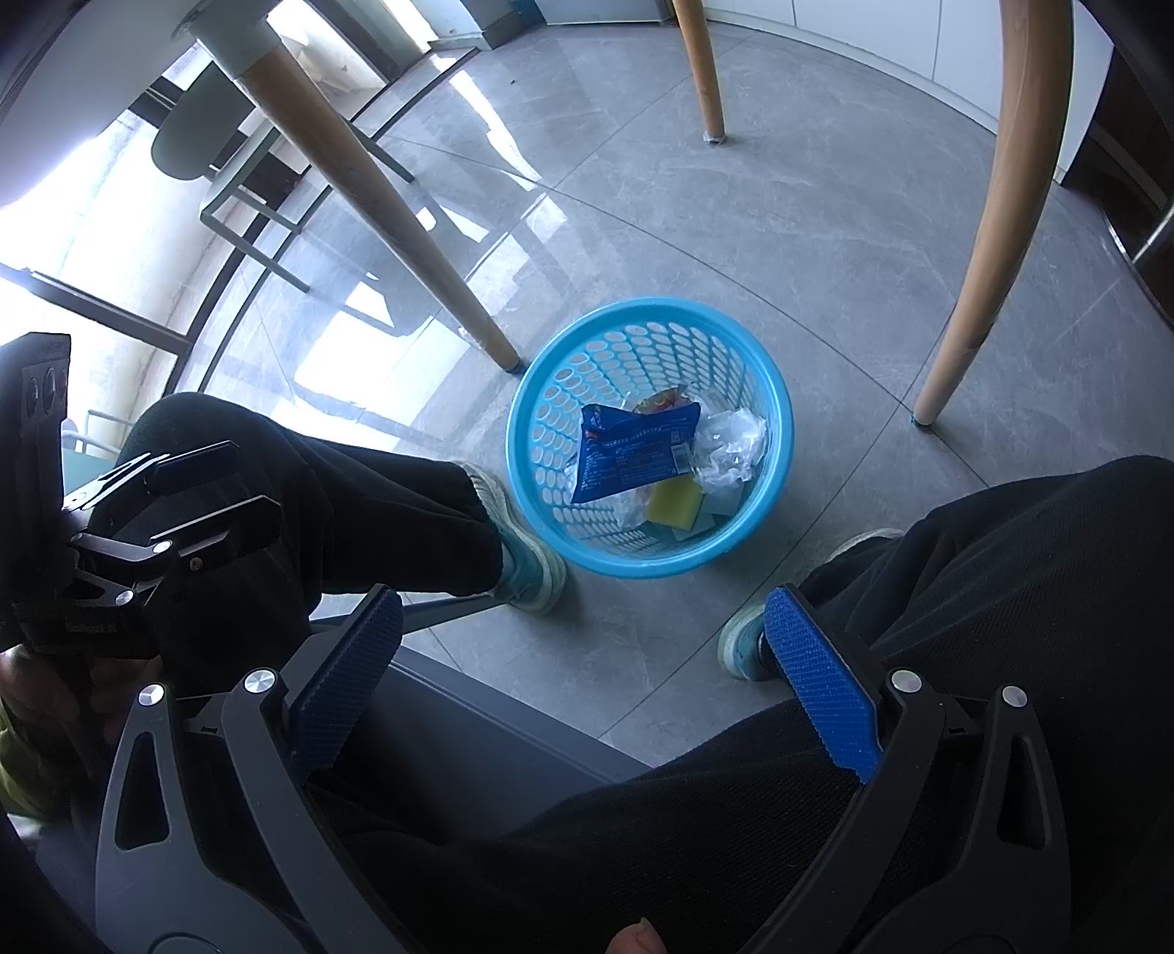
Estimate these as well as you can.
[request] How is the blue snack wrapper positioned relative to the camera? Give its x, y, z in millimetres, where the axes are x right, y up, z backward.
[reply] [52, 13, -485]
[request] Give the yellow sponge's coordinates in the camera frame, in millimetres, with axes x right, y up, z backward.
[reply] [103, -49, -508]
